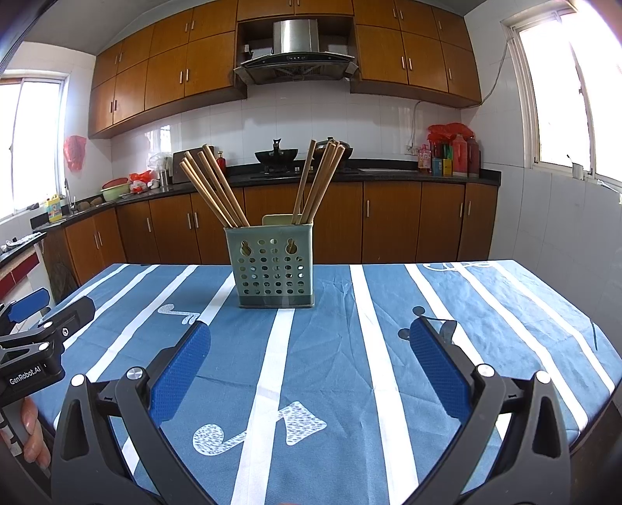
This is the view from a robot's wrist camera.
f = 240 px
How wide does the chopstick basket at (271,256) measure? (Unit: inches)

About 5.1 inches.

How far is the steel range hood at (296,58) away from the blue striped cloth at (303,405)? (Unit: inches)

71.4 inches

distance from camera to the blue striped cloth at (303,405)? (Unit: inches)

8.6 inches from the camera.

